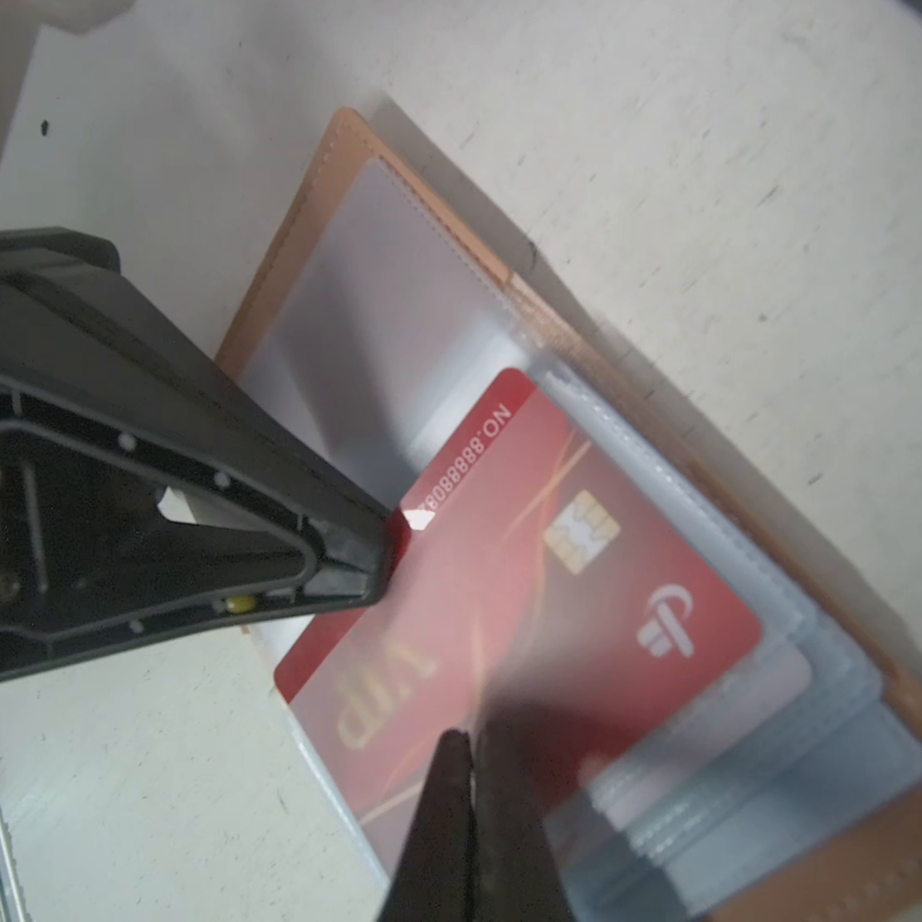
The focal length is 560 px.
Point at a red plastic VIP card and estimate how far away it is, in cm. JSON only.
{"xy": [552, 608], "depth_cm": 9.4}
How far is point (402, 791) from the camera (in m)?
0.106
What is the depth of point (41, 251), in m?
0.107
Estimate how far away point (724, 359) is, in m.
0.088
